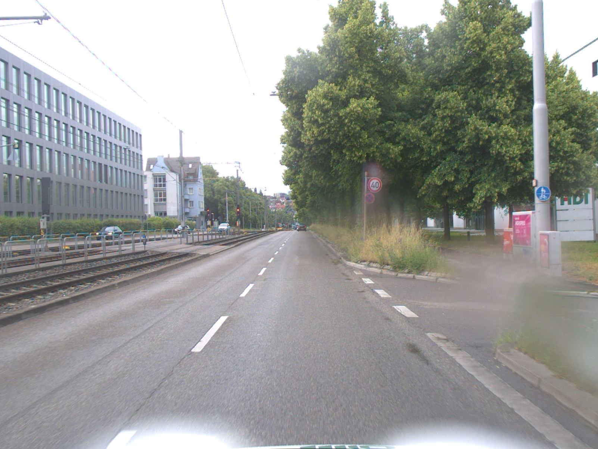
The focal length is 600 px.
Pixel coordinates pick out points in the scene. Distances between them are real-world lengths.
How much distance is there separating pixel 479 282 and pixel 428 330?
7557 mm

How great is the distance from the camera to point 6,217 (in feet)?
166

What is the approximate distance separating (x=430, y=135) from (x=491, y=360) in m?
24.4

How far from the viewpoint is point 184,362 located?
6.85m

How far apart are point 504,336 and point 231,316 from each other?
470 centimetres

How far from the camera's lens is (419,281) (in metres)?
16.5

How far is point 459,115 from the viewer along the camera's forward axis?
28665mm

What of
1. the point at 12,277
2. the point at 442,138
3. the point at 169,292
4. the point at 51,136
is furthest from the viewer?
the point at 51,136

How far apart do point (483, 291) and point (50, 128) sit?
66512 millimetres

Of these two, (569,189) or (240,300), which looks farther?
(569,189)

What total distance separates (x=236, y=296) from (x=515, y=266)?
10015 millimetres

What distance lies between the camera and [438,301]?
12.6m

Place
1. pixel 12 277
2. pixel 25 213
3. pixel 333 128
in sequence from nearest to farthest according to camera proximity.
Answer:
pixel 12 277
pixel 333 128
pixel 25 213

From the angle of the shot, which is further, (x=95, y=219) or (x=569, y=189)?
(x=95, y=219)

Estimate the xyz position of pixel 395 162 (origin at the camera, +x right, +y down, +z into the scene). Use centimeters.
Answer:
(547, -335, 3413)

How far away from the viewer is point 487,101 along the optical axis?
28466mm

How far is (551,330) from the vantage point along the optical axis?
254 inches

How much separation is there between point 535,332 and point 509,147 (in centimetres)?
2191

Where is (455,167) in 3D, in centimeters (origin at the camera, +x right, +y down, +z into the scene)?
(747, -260, 2858)

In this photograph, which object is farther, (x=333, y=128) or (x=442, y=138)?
(x=442, y=138)

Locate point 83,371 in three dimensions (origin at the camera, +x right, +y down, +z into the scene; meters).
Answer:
(-2.29, 1.49, 6.51)

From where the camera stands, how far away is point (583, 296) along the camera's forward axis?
44.3 ft

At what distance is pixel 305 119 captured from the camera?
27.3 metres
